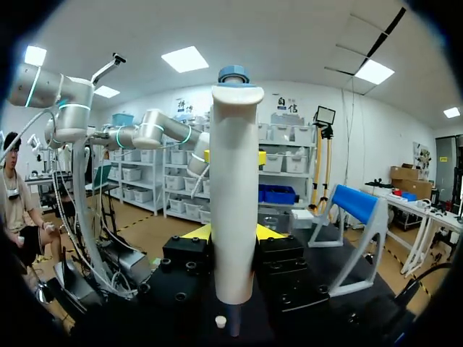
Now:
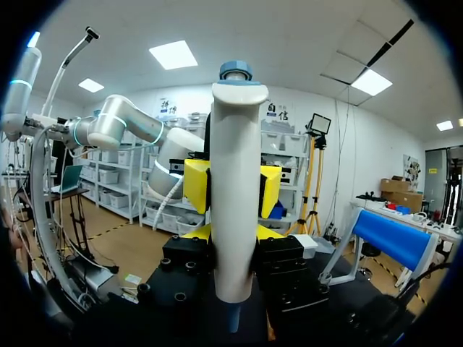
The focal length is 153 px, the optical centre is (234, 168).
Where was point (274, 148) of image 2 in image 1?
[285, 139]
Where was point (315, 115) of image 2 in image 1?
[319, 107]
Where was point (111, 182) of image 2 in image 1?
[134, 179]
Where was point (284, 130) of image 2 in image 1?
[294, 122]
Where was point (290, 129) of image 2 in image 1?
[300, 120]
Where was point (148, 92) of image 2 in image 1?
[163, 93]
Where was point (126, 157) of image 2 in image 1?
[148, 156]
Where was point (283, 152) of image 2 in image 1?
[293, 143]
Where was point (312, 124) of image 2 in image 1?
[317, 116]
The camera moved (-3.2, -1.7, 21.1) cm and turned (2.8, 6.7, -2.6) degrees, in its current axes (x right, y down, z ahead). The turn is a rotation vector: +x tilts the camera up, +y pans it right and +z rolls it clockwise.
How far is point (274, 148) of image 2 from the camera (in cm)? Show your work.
In image 1: (285, 139)
Lens distortion: small
Corrected for the turn = (285, 139) rotated by (-2.8, -6.7, 2.6) degrees = (267, 149)
Parallax in x = 267 − 274 = -7 px, too small to triangulate
Depth by eye ≈ 187.3 cm
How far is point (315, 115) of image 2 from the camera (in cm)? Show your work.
In image 1: (319, 107)
Lens distortion: too large to triangulate
Depth by eye ≈ 148.4 cm
